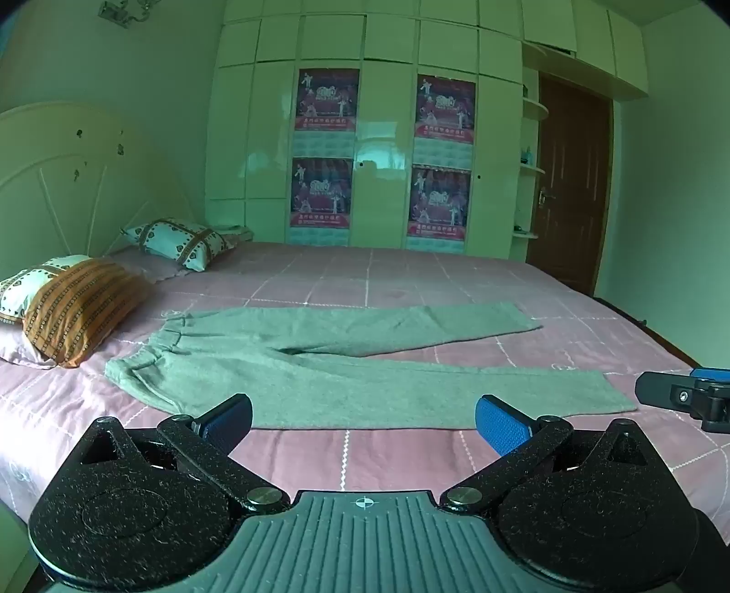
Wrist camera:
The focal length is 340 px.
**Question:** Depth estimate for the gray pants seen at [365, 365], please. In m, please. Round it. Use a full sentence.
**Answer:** The z-distance from the camera to the gray pants seen at [365, 365] is 0.50 m.

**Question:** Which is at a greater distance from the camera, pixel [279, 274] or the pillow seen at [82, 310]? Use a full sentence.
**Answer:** Measured from the camera, the farther of pixel [279, 274] and the pillow seen at [82, 310] is pixel [279, 274].

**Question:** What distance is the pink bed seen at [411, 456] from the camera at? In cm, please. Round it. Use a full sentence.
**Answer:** Relative to the camera, the pink bed seen at [411, 456] sits at a depth of 31 cm.

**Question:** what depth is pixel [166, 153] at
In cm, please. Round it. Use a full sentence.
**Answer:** In camera coordinates, pixel [166, 153] has a depth of 143 cm.

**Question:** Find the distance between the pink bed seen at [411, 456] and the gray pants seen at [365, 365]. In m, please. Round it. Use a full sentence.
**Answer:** The direct distance between the pink bed seen at [411, 456] and the gray pants seen at [365, 365] works out to 0.21 m.

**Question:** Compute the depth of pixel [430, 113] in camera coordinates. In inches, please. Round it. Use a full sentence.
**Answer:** In this image, the depth of pixel [430, 113] is roughly 73 in.

